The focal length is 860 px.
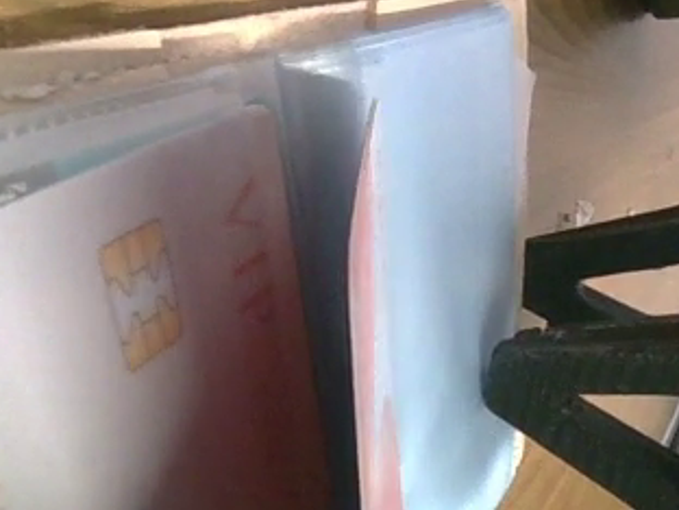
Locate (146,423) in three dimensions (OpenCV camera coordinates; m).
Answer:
(-0.016, 0.014, 0.073)

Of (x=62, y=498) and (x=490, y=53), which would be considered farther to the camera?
(x=490, y=53)

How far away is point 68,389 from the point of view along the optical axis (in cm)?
6.4

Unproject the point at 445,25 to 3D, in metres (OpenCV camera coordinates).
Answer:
(0.016, -0.034, 0.129)

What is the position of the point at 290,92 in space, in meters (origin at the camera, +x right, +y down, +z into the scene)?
(-0.005, -0.018, 0.097)

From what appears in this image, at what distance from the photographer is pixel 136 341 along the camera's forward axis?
0.071 m

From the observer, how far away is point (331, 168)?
0.100 m

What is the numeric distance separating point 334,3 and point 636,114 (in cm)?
20.4

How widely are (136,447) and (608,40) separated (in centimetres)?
22.2

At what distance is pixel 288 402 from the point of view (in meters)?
0.096

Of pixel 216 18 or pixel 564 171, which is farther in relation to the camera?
pixel 564 171

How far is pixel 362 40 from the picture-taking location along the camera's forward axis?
0.360ft

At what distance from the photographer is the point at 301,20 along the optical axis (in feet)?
0.368

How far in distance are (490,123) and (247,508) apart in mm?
81

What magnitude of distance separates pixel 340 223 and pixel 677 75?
0.309 metres

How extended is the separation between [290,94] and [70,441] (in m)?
0.048

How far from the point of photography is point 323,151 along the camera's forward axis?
0.099 m

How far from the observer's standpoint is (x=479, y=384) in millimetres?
151

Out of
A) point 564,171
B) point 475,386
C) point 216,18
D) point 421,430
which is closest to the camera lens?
point 216,18

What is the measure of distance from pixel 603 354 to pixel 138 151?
0.318ft

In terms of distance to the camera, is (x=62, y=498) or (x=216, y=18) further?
(x=216, y=18)

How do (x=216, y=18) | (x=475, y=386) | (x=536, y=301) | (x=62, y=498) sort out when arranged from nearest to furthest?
1. (x=62, y=498)
2. (x=216, y=18)
3. (x=475, y=386)
4. (x=536, y=301)

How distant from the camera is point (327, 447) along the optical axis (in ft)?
0.345
